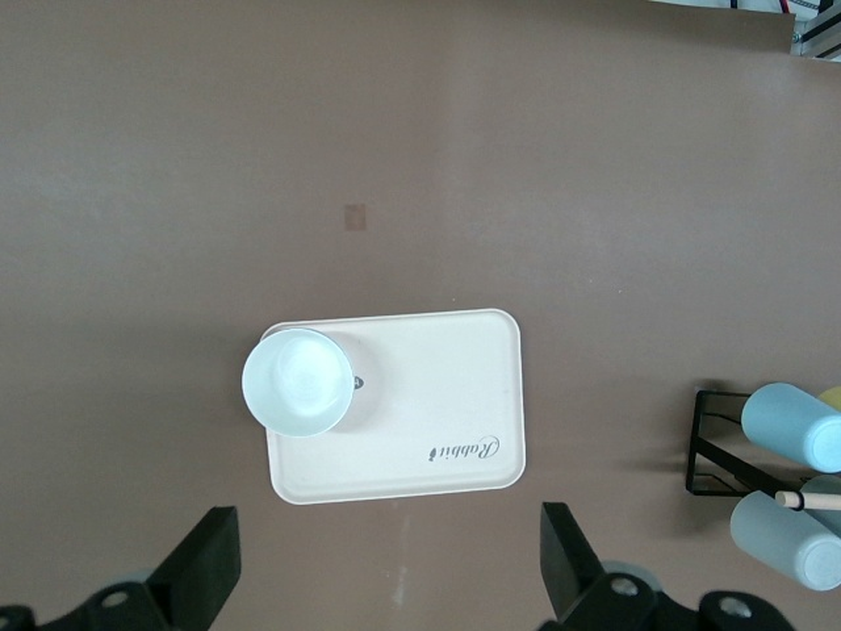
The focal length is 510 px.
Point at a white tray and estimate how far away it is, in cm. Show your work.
Pixel: (430, 426)
Edge pixels: (388, 317), (400, 495)
Apparent size = sqrt((400 - 388)^2 + (495 - 317)^2) = 178 px
Actual size ≈ 21.8 cm
Distance = focal length * actual size / apparent size = 510 * 21.8 / 178 = 62.5 cm
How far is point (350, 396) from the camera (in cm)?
54.8
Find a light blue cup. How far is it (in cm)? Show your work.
Pixel: (786, 421)
Edge pixels: (784, 455), (811, 396)
Apparent size = sqrt((811 - 784)^2 + (455 - 396)^2) = 65 px
Actual size ≈ 6.4 cm
Distance = focal length * actual size / apparent size = 510 * 6.4 / 65 = 50.2 cm
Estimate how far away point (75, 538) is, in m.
0.607
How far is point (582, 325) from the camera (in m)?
0.611
